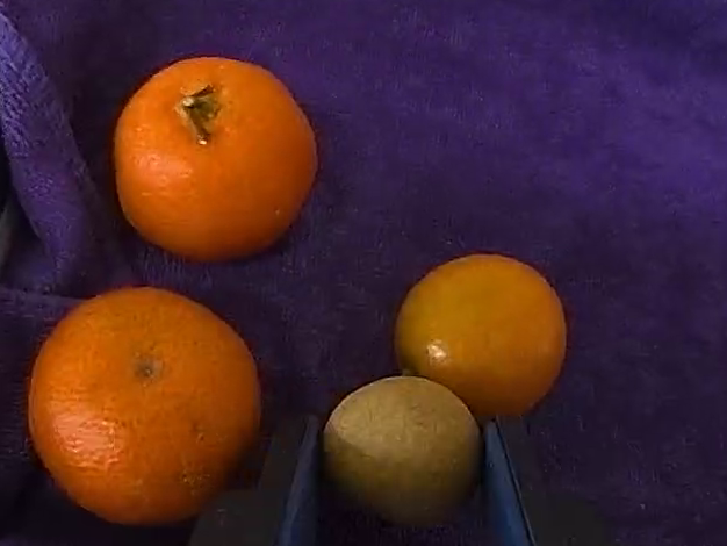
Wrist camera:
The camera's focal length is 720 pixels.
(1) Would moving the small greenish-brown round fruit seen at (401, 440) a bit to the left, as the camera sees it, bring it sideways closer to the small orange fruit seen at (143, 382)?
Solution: yes
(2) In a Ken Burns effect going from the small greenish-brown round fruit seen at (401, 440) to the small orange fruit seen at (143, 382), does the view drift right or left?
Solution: left
